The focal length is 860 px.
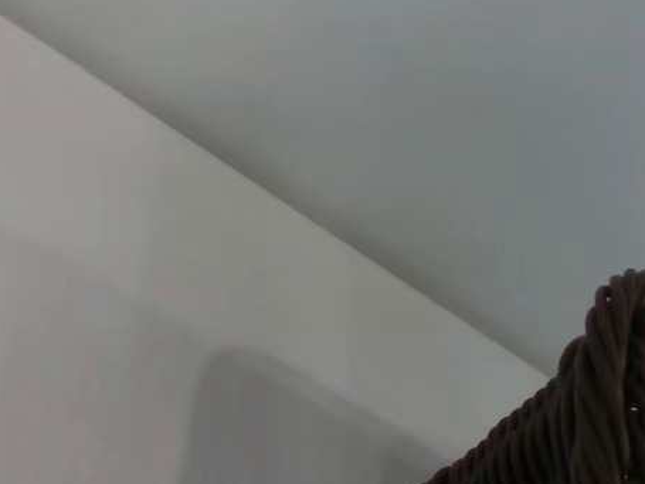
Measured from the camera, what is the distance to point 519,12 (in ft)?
1.043

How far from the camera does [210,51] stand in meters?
0.346

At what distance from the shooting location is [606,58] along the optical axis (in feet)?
1.076

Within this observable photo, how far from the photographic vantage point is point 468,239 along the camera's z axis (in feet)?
1.325

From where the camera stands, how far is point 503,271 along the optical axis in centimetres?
41.7

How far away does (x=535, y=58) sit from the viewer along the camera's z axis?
0.329 metres

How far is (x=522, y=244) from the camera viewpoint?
0.403 meters

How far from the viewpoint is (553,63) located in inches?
13.01
